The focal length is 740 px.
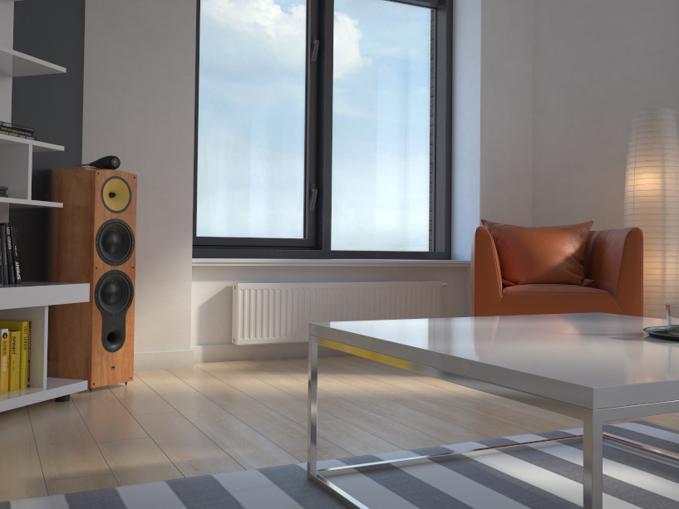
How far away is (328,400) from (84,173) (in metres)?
1.50

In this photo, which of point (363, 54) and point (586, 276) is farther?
point (363, 54)

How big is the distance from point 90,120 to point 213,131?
3.01 ft

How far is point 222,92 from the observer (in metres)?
4.67

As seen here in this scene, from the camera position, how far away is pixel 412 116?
5.26 meters

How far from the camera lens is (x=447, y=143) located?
5.24 meters

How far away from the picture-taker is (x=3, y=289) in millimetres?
2776

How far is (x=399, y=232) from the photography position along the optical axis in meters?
5.22

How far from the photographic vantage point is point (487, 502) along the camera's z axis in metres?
1.88

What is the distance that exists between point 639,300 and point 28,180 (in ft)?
9.82

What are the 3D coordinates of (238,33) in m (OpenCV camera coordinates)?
(-0.65, -1.42, 4.71)

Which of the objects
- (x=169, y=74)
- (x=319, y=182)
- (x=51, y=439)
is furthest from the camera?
(x=319, y=182)

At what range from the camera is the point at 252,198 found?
15.6 ft

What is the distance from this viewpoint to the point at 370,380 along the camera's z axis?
12.2 ft

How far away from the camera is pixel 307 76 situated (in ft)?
16.1

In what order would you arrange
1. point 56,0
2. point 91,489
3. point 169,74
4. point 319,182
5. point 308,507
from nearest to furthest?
point 308,507
point 91,489
point 56,0
point 169,74
point 319,182

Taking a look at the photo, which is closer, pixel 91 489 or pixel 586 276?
pixel 91 489

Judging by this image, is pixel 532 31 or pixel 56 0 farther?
pixel 532 31

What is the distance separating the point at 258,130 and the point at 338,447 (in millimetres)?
2779

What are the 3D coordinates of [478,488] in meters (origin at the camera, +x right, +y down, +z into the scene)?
(0.37, 0.63, 1.99)

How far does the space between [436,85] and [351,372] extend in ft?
7.89

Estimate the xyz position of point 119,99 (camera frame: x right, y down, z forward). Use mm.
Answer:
(-1179, -833, 3952)

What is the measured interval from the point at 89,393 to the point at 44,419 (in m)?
0.51
